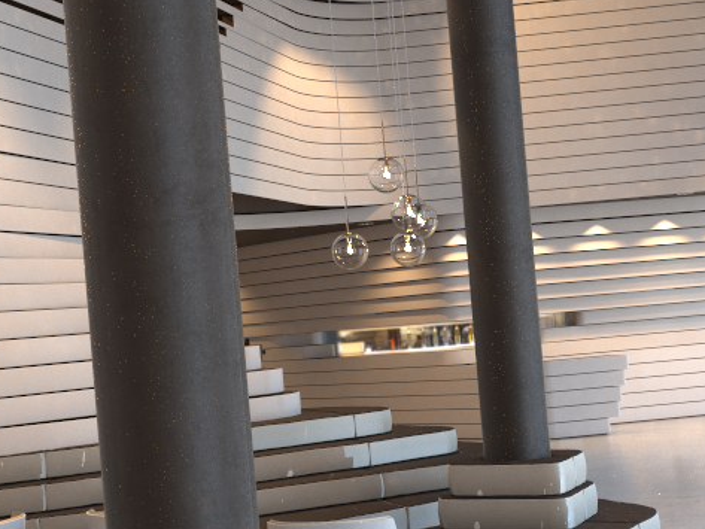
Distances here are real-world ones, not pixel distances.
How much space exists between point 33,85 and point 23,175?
678mm

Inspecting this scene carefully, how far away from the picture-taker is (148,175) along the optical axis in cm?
308

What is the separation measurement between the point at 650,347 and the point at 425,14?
5.12 metres

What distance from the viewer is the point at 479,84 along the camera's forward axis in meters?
7.34

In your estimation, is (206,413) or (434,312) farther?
(434,312)

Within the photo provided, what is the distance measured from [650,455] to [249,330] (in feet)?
23.8

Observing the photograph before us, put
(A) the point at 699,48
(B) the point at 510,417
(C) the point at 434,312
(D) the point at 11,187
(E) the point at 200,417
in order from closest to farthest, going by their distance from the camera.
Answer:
(E) the point at 200,417
(B) the point at 510,417
(D) the point at 11,187
(A) the point at 699,48
(C) the point at 434,312

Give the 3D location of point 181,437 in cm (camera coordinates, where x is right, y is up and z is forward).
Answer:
(-40, -41, 306)

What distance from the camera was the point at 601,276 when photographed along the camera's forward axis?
52.7ft

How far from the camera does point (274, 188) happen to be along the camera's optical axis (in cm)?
1373

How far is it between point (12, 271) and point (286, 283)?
928 centimetres

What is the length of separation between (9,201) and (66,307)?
0.80m

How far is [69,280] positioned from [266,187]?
14.8ft

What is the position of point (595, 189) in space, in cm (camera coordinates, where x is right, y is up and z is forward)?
(279, 85, 1516)

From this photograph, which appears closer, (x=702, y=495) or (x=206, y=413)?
(x=206, y=413)

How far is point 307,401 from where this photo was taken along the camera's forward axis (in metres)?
17.8

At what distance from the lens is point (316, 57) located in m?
15.1

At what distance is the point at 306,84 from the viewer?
14.9 m

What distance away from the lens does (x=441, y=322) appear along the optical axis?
54.4 feet

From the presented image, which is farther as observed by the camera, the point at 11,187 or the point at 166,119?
the point at 11,187

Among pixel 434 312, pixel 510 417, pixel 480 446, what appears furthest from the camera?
pixel 434 312

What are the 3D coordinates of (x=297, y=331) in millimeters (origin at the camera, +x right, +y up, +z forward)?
(-750, -918, 17852)

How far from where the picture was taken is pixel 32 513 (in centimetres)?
791
